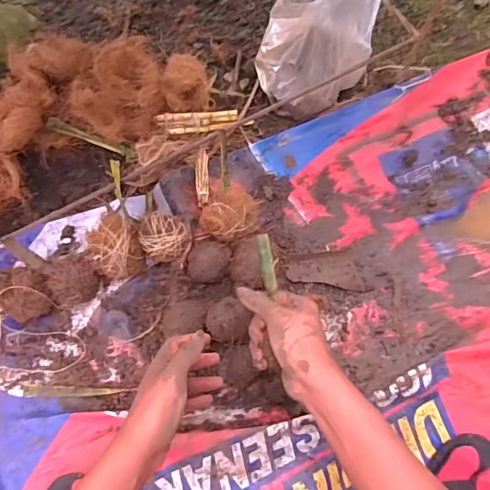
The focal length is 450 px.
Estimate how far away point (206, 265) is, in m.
0.655
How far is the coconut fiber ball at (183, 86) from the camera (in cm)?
81.8
